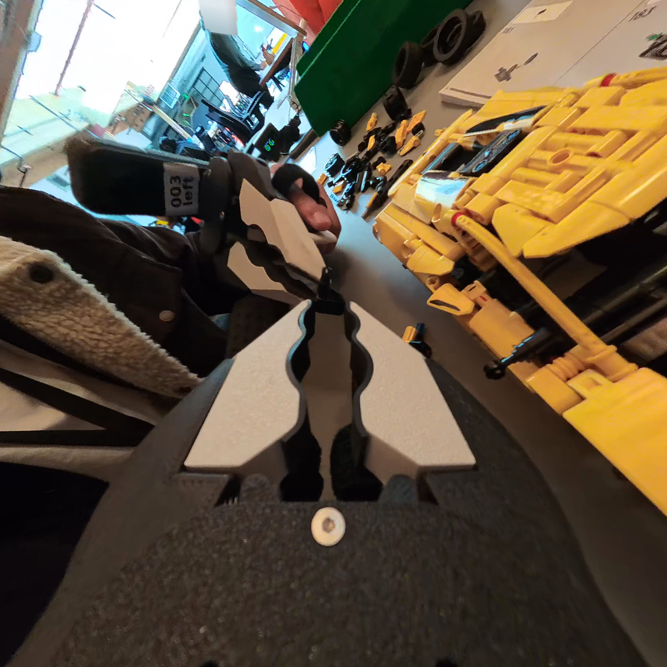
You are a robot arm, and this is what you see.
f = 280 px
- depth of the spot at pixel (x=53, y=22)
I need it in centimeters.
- 366.0 cm
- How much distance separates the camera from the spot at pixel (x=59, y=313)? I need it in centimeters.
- 22.7 cm
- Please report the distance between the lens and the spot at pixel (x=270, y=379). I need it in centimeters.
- 8.7 cm
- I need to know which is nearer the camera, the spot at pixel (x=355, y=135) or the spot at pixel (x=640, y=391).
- The spot at pixel (x=640, y=391)
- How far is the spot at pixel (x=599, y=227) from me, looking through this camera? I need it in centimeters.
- 8.0 cm
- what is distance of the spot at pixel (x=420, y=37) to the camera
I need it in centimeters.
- 39.4 cm
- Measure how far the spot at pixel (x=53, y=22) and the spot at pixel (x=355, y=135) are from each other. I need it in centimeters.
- 616.6 cm
